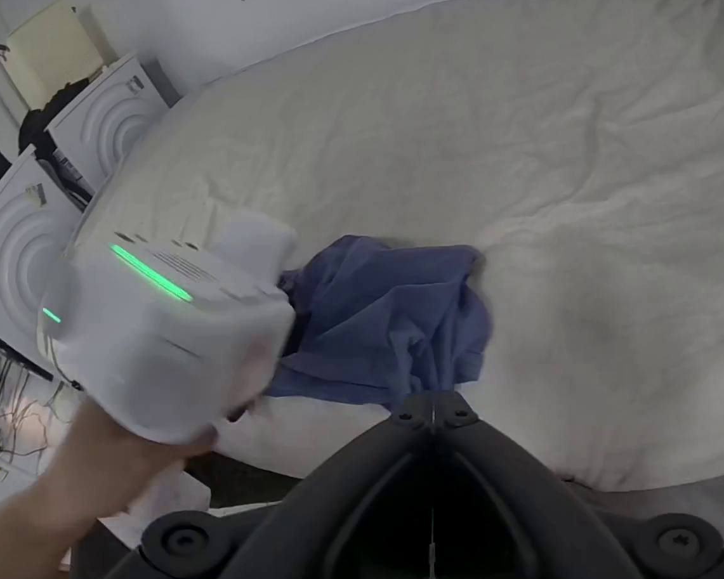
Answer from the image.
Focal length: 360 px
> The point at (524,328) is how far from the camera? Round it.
0.26 meters
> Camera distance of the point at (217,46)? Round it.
1.23 meters
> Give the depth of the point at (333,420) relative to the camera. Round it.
0.30 meters
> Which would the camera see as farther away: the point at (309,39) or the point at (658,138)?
The point at (309,39)
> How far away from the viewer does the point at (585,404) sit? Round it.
0.21 meters
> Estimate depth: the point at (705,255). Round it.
0.20 meters
